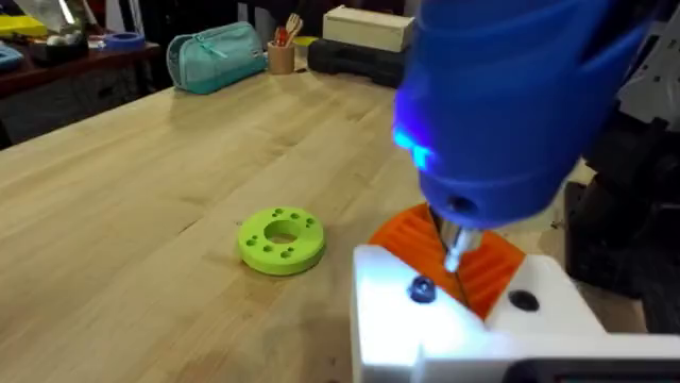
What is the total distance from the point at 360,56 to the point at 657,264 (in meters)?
0.636

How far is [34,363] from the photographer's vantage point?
28.5cm

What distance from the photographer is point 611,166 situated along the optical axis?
36.5 centimetres

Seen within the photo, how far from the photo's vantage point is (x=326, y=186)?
0.503 metres

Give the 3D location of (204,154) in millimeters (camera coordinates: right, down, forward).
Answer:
(-187, -57, 546)

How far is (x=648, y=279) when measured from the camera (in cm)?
38.8

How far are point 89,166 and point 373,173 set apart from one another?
372 millimetres

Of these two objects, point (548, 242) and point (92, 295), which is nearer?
point (92, 295)

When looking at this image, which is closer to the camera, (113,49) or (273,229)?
(273,229)

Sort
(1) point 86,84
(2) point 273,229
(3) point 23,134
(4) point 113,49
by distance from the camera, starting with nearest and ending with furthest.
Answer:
1. (2) point 273,229
2. (4) point 113,49
3. (3) point 23,134
4. (1) point 86,84

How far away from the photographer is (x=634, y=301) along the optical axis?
37.6cm

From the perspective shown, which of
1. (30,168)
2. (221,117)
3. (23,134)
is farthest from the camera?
(23,134)

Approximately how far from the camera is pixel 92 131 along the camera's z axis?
1.893 ft

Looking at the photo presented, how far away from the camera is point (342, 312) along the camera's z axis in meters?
0.343

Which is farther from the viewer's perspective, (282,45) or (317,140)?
(282,45)

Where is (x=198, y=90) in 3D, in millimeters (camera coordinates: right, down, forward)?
(-255, -192, 712)

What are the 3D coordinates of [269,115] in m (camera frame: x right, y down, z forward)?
(-0.117, -0.138, 0.668)

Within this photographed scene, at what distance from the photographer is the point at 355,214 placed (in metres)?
0.459

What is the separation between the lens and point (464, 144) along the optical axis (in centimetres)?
10.6

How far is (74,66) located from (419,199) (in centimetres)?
111.6

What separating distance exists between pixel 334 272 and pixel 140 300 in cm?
17.4

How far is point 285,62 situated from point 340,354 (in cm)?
67.5

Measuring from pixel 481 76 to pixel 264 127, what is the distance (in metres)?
0.561
